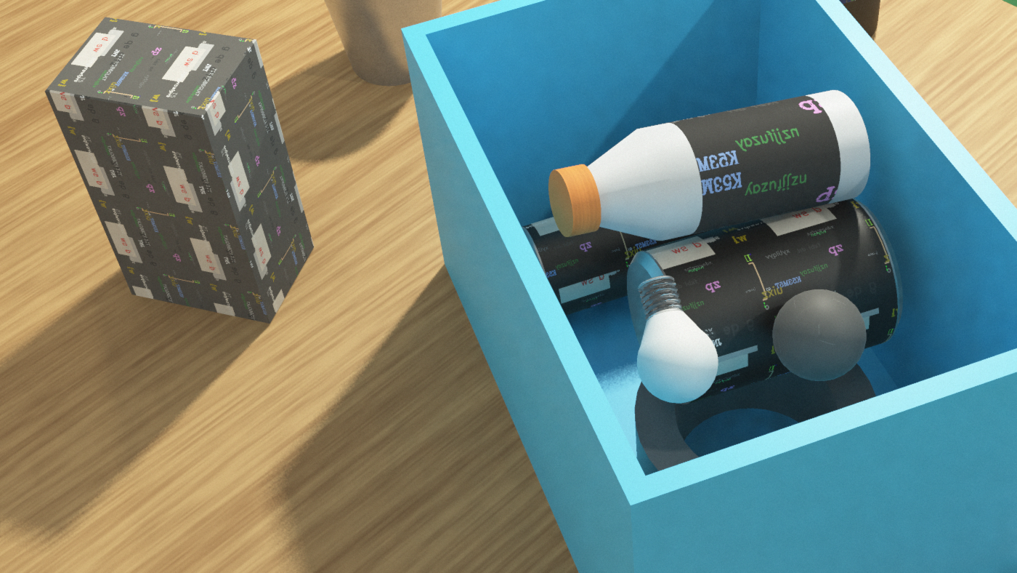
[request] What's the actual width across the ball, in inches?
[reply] 1.5
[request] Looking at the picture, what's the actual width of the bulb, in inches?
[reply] 1.1
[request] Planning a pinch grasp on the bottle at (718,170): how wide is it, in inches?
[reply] 1.9
